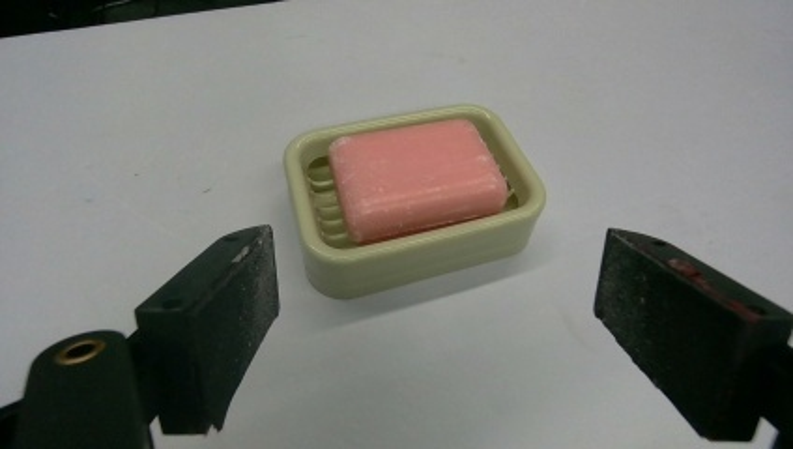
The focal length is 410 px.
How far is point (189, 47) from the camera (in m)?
0.302
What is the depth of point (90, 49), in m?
0.294
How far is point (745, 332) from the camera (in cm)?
6.1
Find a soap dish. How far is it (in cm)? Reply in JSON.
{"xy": [421, 259], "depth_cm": 18.9}
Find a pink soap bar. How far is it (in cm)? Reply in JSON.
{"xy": [416, 176], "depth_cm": 18.6}
